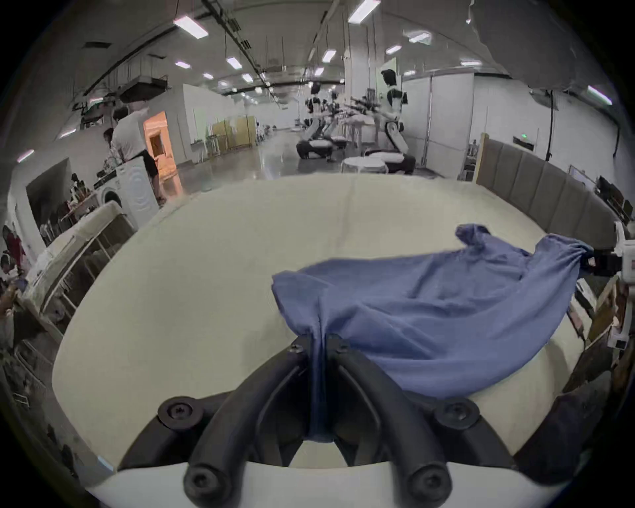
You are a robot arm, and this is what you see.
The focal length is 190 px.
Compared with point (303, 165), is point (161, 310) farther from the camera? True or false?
False
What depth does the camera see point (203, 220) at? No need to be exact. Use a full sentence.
From the viewpoint of this photo, point (203, 220) is 582 millimeters away.
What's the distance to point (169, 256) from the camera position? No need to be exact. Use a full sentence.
The distance from the camera to point (169, 256) is 426 millimeters.
